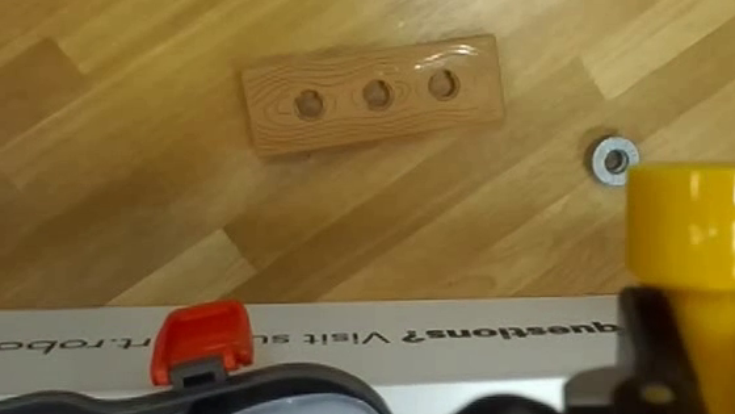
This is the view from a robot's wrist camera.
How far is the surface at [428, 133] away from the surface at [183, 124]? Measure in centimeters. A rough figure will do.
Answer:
Just about 11 cm.
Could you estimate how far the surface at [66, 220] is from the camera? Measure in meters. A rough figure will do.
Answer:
0.48 m or so.
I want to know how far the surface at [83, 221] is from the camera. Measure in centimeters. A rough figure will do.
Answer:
The camera is 48 cm from the surface at [83, 221].
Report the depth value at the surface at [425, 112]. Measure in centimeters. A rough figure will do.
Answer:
It's 46 cm away.
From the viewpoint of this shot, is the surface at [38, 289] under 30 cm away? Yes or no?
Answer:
No.
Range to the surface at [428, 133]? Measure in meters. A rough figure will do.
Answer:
0.47 m.
